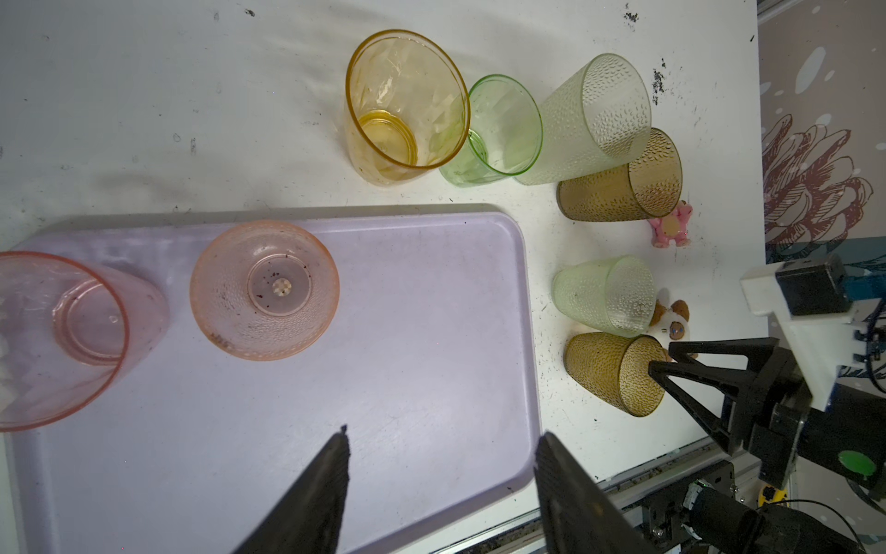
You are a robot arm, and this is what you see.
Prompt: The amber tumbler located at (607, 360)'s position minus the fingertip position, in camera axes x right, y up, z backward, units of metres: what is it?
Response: [0.161, -0.031, -0.206]

